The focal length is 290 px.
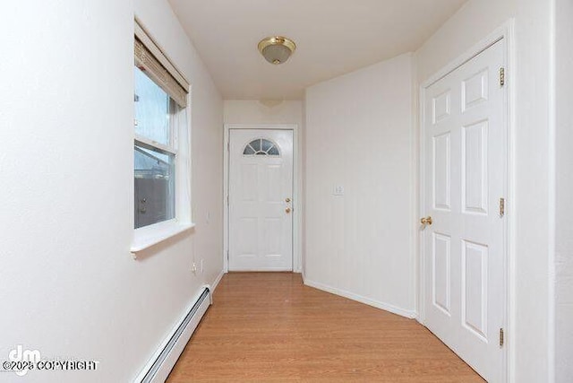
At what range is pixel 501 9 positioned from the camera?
156 centimetres

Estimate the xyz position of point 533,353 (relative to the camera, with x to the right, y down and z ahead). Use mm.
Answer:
(1175, 772, 1377)

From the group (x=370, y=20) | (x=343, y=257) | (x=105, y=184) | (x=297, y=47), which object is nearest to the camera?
(x=105, y=184)

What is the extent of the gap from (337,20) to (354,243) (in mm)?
1968

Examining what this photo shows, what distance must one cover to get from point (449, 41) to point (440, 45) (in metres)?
0.11

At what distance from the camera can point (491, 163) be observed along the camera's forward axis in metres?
1.64

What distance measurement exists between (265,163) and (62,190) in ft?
9.99

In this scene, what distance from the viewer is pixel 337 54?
2.57 metres

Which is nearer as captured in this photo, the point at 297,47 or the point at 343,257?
the point at 297,47

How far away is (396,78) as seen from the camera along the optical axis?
2594mm

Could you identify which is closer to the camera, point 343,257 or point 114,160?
point 114,160

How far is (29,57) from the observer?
31.7 inches

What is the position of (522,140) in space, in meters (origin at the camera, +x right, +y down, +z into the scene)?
(1.18, -0.25, 1.44)

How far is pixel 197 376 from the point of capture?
1707 millimetres

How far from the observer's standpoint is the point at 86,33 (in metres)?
1.05

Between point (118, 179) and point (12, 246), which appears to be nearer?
point (12, 246)

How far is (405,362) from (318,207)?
1733mm

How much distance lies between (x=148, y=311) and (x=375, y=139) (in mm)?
2288

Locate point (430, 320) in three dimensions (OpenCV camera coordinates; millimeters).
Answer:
(1124, 1008, 2262)

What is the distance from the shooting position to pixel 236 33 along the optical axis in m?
2.22

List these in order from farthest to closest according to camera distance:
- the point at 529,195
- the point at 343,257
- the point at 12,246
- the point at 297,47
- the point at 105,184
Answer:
the point at 343,257, the point at 297,47, the point at 529,195, the point at 105,184, the point at 12,246

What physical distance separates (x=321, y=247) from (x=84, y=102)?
263 cm

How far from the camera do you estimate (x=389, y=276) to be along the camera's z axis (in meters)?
2.63
